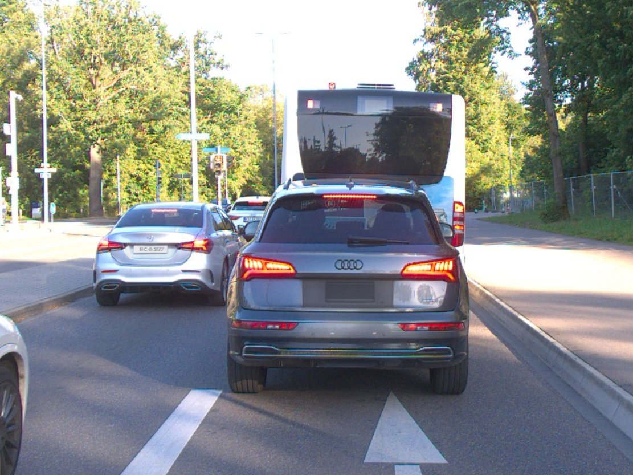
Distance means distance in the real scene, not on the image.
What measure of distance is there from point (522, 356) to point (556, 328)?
3.11 ft

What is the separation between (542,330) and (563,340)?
0.76 metres

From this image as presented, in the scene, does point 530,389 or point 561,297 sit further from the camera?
point 561,297

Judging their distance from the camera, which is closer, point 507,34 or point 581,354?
point 581,354

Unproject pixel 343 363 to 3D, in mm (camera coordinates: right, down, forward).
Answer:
(199, 862, 6667)

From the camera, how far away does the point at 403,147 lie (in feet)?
40.2

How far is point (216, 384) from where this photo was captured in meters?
7.53

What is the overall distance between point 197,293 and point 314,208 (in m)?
6.23

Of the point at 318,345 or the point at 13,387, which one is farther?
the point at 318,345

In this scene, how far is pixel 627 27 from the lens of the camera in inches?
1477

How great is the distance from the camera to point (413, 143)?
40.1 feet

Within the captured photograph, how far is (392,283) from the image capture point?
644cm

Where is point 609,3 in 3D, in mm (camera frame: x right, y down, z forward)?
(12431, -9489, 38063)

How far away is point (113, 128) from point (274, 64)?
45.9 feet

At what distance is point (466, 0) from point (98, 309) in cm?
2867

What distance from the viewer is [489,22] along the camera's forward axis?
40394mm

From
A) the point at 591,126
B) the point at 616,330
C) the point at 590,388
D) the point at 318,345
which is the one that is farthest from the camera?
the point at 591,126

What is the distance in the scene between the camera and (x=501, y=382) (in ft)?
25.3

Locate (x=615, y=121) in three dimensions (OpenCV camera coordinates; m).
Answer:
(13.25, -4.90, 39.88)

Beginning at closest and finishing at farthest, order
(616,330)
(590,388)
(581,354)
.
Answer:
(590,388) < (581,354) < (616,330)

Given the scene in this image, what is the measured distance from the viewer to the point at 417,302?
6.60m

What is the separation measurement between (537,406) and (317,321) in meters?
1.80

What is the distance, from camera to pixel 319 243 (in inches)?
262
